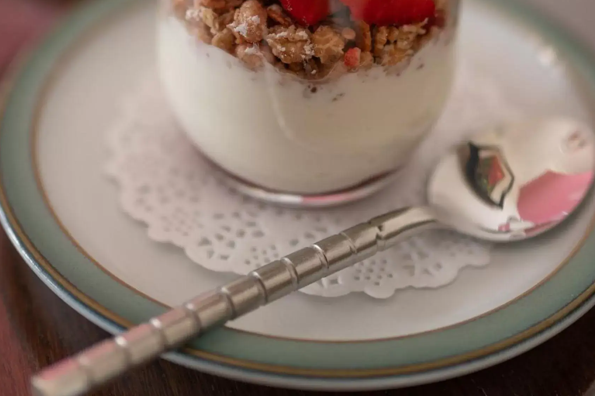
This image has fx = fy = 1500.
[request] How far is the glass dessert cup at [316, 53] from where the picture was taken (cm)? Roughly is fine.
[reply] about 35 cm
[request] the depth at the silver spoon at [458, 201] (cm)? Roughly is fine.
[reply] about 38 cm
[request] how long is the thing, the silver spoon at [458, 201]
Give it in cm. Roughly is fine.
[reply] about 16 cm
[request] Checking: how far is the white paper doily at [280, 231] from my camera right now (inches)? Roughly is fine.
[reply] about 15 in
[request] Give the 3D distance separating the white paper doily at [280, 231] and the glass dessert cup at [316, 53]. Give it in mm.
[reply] about 54 mm
